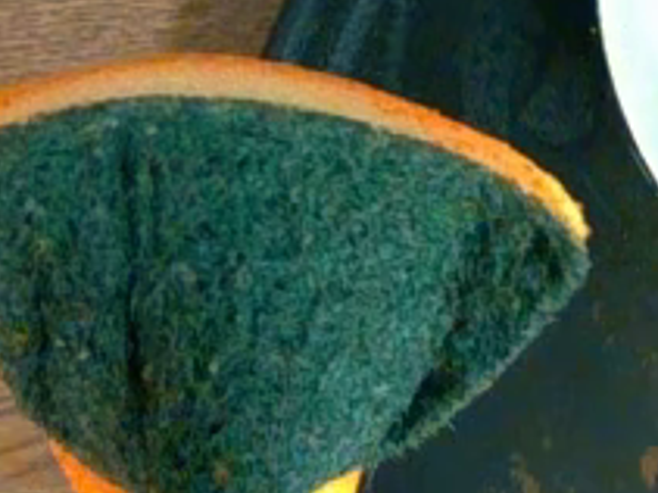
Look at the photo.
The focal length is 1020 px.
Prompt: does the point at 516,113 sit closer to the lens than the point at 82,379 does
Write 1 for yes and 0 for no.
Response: 0

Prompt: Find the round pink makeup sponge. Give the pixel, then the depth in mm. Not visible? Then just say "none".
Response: none

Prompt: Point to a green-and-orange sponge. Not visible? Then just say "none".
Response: 244,326

